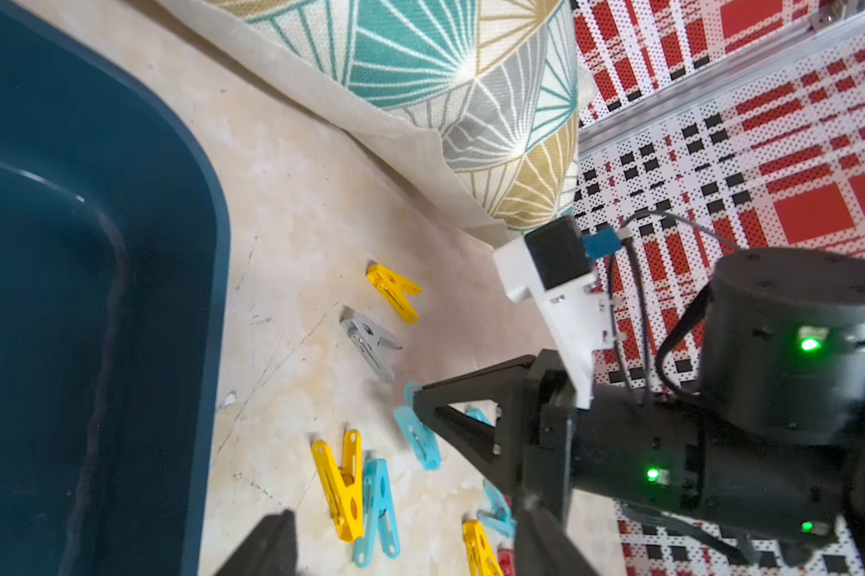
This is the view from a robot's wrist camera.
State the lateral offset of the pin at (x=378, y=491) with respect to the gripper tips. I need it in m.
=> Left 0.015 m
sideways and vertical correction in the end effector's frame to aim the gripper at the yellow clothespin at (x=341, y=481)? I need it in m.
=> Left 0.035 m, down 0.107 m
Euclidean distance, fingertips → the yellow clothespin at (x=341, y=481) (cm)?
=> About 15.5 cm
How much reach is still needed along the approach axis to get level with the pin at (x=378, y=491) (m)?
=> About 0.118 m
